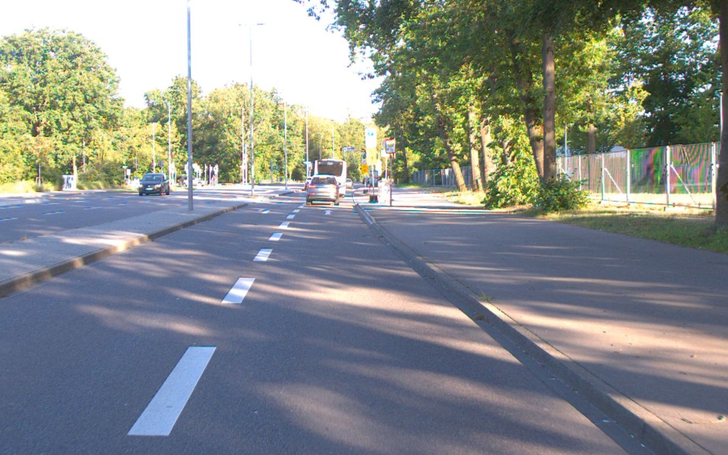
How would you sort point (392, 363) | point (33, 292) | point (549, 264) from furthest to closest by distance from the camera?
point (549, 264) → point (33, 292) → point (392, 363)

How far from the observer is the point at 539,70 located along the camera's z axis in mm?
32277

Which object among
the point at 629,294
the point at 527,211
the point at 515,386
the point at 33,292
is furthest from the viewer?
the point at 527,211

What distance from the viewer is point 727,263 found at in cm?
1358

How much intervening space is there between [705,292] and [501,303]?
225 cm

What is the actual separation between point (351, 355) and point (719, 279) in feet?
19.5

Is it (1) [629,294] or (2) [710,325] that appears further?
(1) [629,294]

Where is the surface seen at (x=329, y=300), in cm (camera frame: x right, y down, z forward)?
(-45, 88, 1162)

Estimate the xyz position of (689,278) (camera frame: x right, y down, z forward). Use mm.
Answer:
(4195, 627, 12021)

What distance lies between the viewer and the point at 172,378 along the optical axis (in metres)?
6.99

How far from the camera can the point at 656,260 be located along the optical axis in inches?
570

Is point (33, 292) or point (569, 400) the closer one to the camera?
point (569, 400)

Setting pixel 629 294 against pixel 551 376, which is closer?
pixel 551 376

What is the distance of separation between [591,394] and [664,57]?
2501 inches

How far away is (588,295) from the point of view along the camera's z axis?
35.9ft

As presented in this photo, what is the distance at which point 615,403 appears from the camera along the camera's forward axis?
6448 mm

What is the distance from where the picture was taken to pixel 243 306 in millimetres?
10796

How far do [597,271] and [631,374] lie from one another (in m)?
6.70

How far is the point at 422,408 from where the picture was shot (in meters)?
6.34

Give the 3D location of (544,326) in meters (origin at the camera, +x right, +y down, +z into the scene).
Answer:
(1.76, 0.91, 9.06)

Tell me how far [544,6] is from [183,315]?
456 inches

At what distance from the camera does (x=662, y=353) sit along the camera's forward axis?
7.54 m

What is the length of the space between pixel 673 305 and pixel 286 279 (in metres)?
6.01
